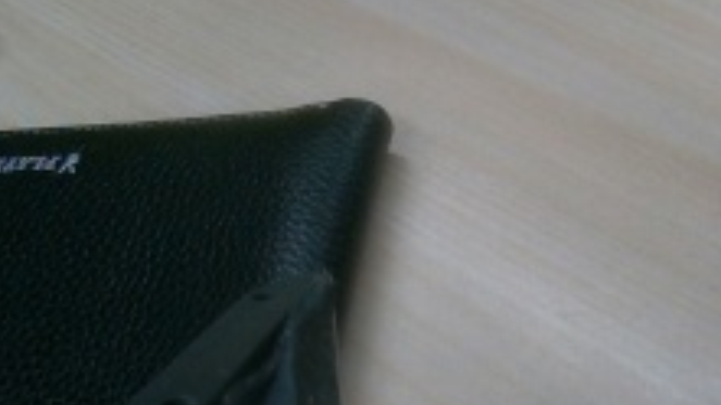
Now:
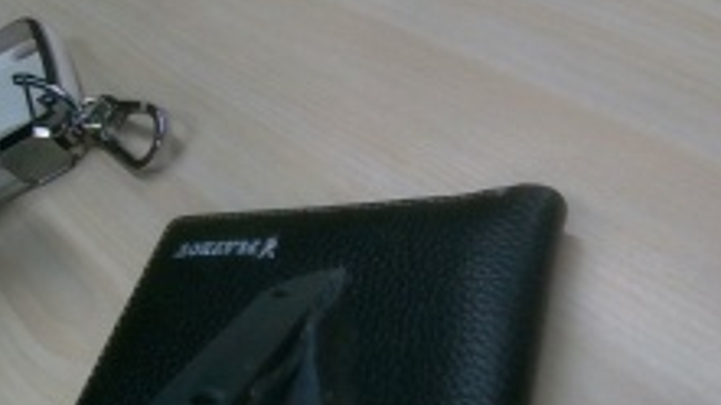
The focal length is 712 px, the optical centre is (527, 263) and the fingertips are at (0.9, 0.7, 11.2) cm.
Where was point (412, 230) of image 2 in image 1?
[228, 143]
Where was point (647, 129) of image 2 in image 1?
[479, 53]
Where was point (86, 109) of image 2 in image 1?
out of view
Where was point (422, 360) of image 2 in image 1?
[230, 270]
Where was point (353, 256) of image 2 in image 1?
[164, 169]
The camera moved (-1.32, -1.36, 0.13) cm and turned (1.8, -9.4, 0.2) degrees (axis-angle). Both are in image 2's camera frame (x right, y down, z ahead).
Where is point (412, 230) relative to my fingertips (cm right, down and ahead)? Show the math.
Match in image 1: (228, 143)
Lens distortion: small
With the camera's turn undone = (228, 143) rotated by (-1.8, 9.4, -0.2) degrees = (358, 172)
Disparity in y = 172 - 230 = -58 px
Pixels from centre = 172 - 263 = -91 px
Depth = (focal length · move down - pixels from centre · move ahead) / disparity = (712 · (-1.36) - (-91) · 0.13) / (-58) = (-968.32 - (-11.83)) / (-58) = -956.49 / (-58) = 16.5 cm
Right of the camera = (x - centre x) · depth / focal length = (412 - 527) · 16.5 / 712 = -2.7 cm
Down from the camera = (y - centre y) · depth / focal length = (230 - 263) · 16.5 / 712 = -0.8 cm
From the fingertips = (right, down, depth) - fingertips = (-2.7, -0.8, 16.5) - (0.9, 0.7, 11.2) = (-3.6, -1.5, 5.3) cm
Between the fingers? no
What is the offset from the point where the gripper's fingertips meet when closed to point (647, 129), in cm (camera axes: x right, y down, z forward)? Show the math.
Match in image 1: (479, 53)
Lens distortion: small
With the camera's turn undone = (479, 53) rotated by (-1.8, 9.4, -0.2) degrees = (595, 77)
Disparity in x = 595 - 647 = -52 px
Pixels from centre = 595 - 527 = 68 px
Depth = (focal length · move right - pixels from centre · move ahead) / disparity = (712 · (-1.32) - 68 · 0.13) / (-52) = (-939.84 - 8.84) / (-52) = -948.68 / (-52) = 18.2 cm
Right of the camera = (x - centre x) · depth / focal length = (647 - 527) · 18.2 / 712 = 3.1 cm
Down from the camera = (y - centre y) · depth / focal length = (129 - 263) · 18.2 / 712 = -3.4 cm
From the fingertips = (right, down, depth) - fingertips = (3.1, -3.4, 18.2) - (0.9, 0.7, 11.2) = (2.2, -4.1, 7.0) cm
Between the fingers? no
